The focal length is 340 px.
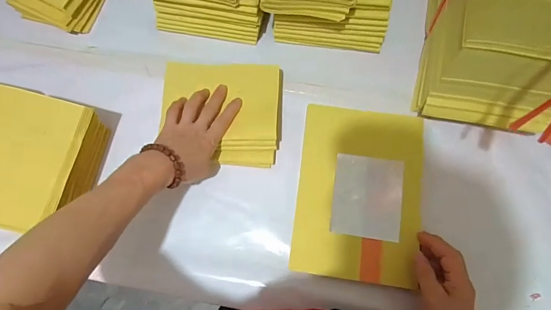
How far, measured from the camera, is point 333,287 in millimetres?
427

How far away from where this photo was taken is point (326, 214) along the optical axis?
446mm

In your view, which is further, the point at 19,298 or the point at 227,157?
the point at 227,157

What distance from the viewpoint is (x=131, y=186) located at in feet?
1.15

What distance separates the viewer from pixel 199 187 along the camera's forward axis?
1.602ft

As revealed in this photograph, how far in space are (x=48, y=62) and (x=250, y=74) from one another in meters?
0.33

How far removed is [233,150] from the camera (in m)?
0.48

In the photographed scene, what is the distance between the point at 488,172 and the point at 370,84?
0.679ft

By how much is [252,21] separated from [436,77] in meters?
0.26

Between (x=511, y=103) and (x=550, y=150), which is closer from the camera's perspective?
(x=511, y=103)

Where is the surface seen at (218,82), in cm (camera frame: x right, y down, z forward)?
(-8.1, -10.3, 49.1)

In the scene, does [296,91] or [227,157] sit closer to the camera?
[227,157]

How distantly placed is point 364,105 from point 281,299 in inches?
11.75

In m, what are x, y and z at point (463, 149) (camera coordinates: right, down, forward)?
(0.268, -0.007, 0.491)

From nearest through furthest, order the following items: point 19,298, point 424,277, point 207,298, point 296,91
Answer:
1. point 19,298
2. point 424,277
3. point 207,298
4. point 296,91

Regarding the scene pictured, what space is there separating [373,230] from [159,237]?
0.925 ft

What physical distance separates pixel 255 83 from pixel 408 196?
25.5 centimetres

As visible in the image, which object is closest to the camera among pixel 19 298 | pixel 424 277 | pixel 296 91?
pixel 19 298

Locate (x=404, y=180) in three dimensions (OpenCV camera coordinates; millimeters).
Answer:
(171, 33, 457)

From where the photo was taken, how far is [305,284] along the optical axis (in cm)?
43.3

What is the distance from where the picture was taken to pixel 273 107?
1.540 ft

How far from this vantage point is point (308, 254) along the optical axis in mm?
432

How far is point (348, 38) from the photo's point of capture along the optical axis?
500 mm
